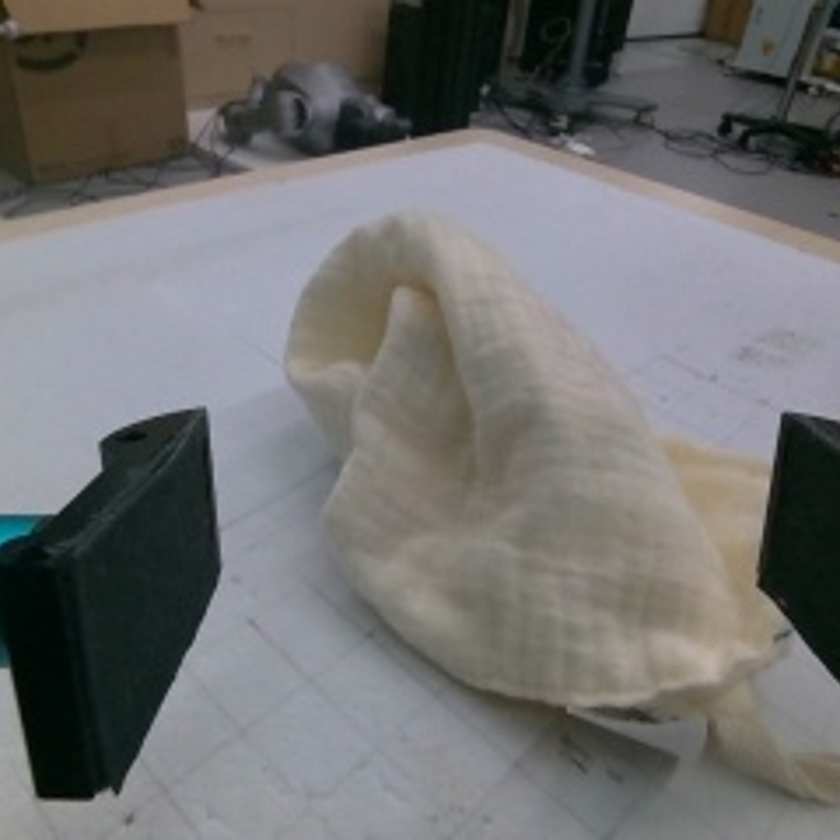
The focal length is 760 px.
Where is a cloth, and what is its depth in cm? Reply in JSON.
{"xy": [516, 526], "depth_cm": 18.0}
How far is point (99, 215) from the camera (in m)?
0.411
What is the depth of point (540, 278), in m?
0.398
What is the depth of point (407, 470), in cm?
20.2
